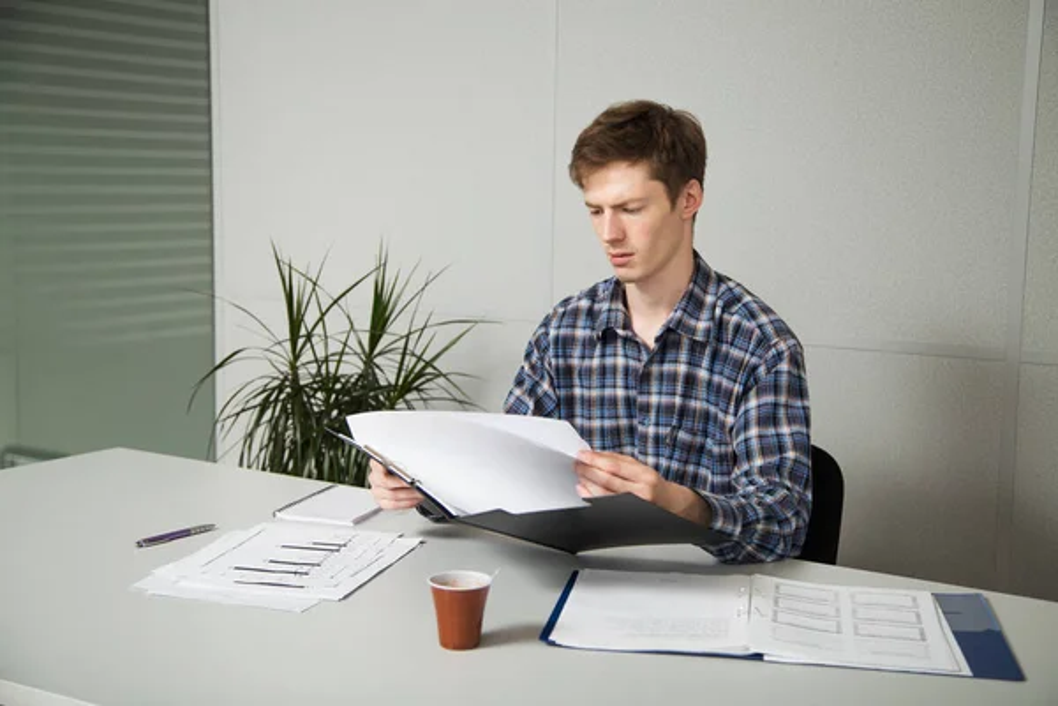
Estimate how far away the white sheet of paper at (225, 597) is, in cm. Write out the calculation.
Endpoints: (136, 583), (315, 605)
Real size ~ 25.0 cm
Size in pixels = sqrt((315 - 136)**2 + (605 - 583)**2) = 180 px
Focal length ~ 1080 px
Distance from the camera = focal length * real size / size in pixels = 1080 * 25.0 / 180 = 150.0 cm
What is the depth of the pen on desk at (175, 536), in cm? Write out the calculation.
Endpoints: (135, 545), (216, 525)
Real size ~ 13.5 cm
Size in pixels = sqrt((216 - 135)**2 + (545 - 525)**2) = 83 px
Distance from the camera = focal length * real size / size in pixels = 1080 * 13.5 / 83 = 175.7 cm
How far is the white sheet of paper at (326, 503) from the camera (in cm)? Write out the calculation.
Endpoints: (286, 504), (378, 512)
Real size ~ 16.6 cm
Size in pixels = sqrt((378 - 286)**2 + (512 - 504)**2) = 92 px
Distance from the camera = focal length * real size / size in pixels = 1080 * 16.6 / 92 = 194.9 cm
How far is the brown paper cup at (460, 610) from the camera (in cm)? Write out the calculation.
Endpoints: (460, 569), (460, 650)
Real size ~ 9.8 cm
Size in pixels = 650 - 569 = 81 px
Distance from the camera = focal length * real size / size in pixels = 1080 * 9.8 / 81 = 130.7 cm
